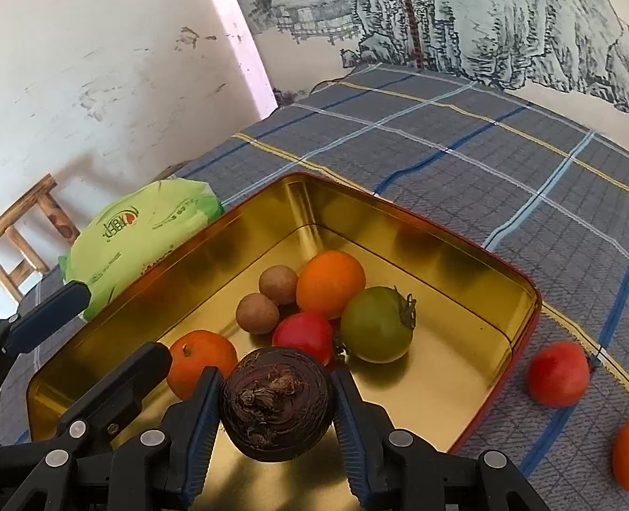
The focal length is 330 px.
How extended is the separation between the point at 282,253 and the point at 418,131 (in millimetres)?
222

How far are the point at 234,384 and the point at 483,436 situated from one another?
11.9cm

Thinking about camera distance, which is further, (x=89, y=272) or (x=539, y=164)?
(x=539, y=164)

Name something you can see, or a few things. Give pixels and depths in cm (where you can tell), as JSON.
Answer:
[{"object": "wooden chair", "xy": [27, 249], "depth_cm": 53.5}, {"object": "dark brown water chestnut", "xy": [276, 402]}, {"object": "gold metal tin", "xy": [459, 271], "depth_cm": 16.0}, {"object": "green plastic packet", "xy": [146, 232], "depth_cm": 21.4}, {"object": "plaid tablecloth", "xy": [512, 153], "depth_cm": 28.1}, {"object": "red tomato", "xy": [558, 373]}]

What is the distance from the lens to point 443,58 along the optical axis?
0.526m

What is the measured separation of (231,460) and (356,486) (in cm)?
9.9

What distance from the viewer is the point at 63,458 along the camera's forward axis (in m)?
0.050

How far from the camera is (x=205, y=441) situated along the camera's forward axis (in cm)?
7.8

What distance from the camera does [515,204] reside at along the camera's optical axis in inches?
9.01

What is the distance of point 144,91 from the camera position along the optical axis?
73.5 cm

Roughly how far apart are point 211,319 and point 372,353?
113 mm

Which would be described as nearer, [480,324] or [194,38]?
[480,324]

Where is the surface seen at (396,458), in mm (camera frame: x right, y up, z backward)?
(22, -49, -69)

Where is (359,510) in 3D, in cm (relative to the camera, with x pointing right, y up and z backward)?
(2.4, -11.2, -11.3)

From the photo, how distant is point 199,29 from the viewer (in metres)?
0.748

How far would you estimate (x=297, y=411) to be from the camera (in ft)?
0.312

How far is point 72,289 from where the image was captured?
0.144 metres

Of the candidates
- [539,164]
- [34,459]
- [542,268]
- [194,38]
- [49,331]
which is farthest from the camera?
[194,38]
